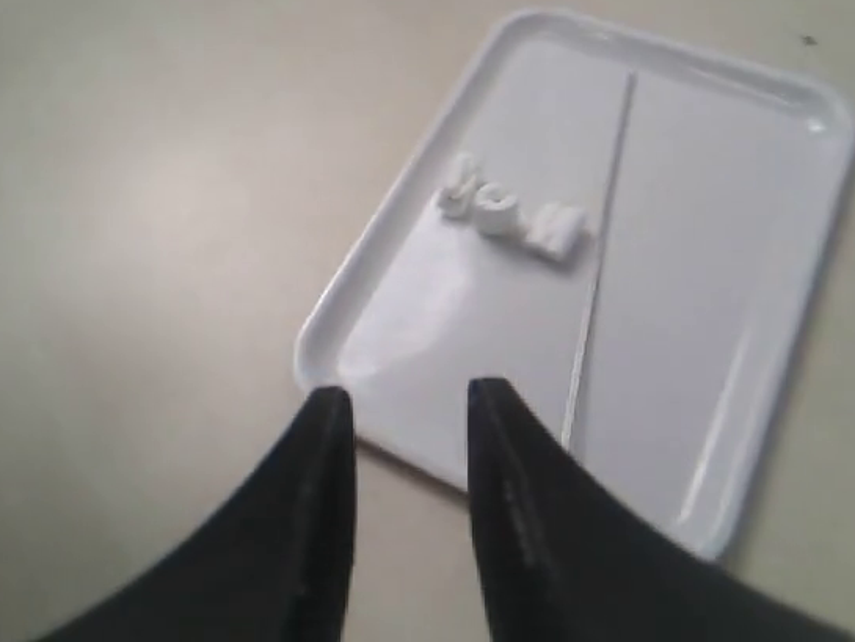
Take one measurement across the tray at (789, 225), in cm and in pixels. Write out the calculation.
Actual size ≈ 20.1 cm
Edge pixels: (379, 206), (802, 337)
Size in the image = √((802 - 379)² + (337 - 206)²) = 443 px
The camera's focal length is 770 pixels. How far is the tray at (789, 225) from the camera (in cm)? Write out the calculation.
Depth = focal length × actual size / size in the image = 770 × 20.1 / 443 = 34.9 cm
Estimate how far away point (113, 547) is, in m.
0.326
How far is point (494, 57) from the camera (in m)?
0.436
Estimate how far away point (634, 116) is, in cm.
40.9
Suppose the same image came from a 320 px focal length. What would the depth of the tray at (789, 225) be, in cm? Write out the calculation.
Depth = focal length × actual size / size in the image = 320 × 20.1 / 443 = 14.5 cm
